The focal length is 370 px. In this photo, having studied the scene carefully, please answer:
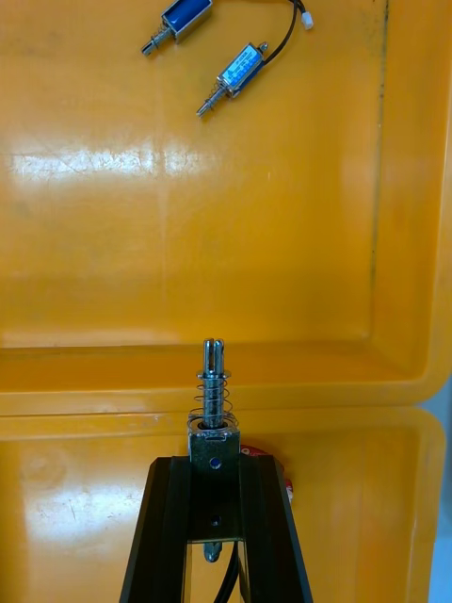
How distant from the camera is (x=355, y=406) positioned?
21.7cm

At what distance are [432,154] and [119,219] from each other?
0.196 metres

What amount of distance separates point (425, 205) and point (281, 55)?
0.136 metres

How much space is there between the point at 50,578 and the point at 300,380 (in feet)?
0.905

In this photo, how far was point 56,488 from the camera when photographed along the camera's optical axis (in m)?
0.288

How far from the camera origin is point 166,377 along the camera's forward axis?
22.5 centimetres

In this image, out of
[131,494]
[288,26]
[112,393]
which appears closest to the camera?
[112,393]

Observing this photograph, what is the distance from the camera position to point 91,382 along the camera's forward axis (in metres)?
0.219

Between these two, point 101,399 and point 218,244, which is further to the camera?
point 218,244

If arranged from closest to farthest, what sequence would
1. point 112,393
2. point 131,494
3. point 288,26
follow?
point 112,393 < point 288,26 < point 131,494

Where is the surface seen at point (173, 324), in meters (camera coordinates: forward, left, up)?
(0.270, 0.032, -0.023)

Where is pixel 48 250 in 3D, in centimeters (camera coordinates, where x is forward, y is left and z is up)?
(25.8, 11.8, 3.0)

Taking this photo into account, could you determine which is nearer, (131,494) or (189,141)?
(189,141)

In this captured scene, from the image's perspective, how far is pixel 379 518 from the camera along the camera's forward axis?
271 mm

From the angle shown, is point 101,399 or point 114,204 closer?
point 101,399

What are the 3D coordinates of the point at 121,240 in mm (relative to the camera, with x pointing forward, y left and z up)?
(259, 67, 36)

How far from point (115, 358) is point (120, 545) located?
0.168 m

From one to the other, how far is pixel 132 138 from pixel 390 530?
326 mm

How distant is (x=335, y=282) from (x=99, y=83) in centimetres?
21.1

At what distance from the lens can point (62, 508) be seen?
291mm

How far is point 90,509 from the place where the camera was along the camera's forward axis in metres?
0.292

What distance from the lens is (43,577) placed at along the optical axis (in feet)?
0.987

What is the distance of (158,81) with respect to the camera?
242 millimetres
